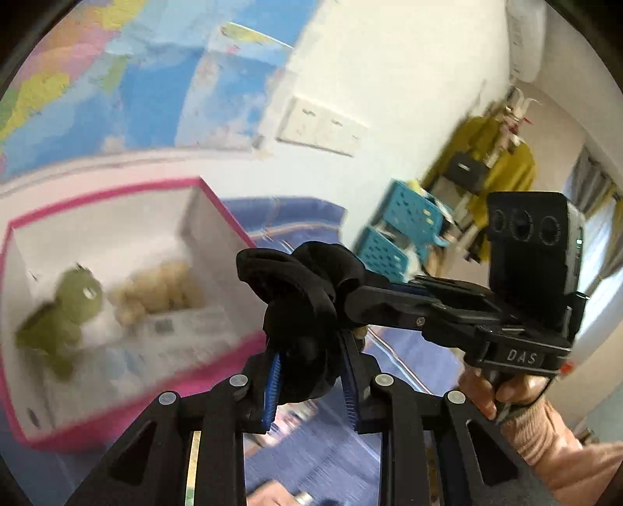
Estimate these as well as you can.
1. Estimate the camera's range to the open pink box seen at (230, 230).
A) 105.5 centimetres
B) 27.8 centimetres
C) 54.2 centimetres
B
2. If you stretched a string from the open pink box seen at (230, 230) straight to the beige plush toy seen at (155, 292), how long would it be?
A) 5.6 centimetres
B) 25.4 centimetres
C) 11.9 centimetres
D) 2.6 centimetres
C
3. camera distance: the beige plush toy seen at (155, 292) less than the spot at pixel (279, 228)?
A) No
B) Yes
B
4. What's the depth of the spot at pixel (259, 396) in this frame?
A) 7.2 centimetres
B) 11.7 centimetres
A
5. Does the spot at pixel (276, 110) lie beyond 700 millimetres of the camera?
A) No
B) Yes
A
